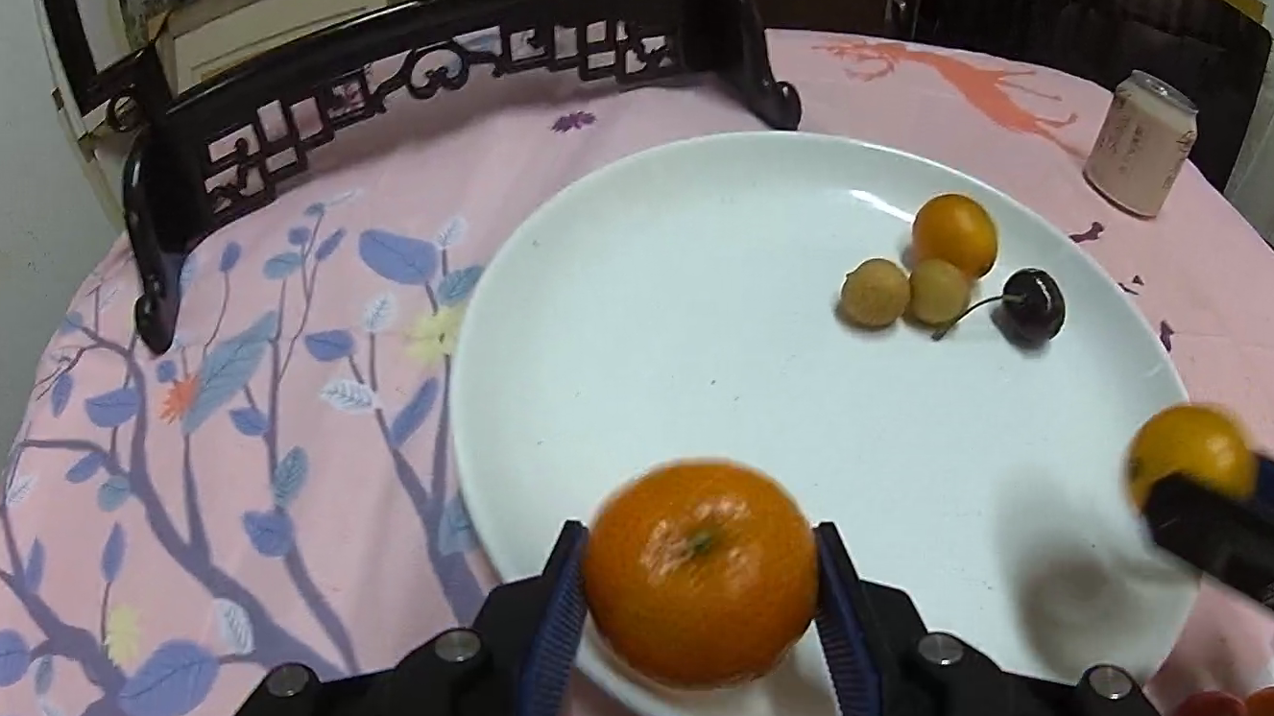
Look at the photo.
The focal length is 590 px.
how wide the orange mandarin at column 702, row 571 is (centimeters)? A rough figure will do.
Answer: 4cm
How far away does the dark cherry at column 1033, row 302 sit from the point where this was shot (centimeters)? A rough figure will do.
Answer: 20cm
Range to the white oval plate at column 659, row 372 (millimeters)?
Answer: 196mm
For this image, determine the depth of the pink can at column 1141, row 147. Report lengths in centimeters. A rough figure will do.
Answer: 28cm
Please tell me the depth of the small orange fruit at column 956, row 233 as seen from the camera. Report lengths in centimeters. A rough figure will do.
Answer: 21cm
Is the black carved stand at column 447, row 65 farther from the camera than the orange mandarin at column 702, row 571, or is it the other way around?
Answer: the black carved stand
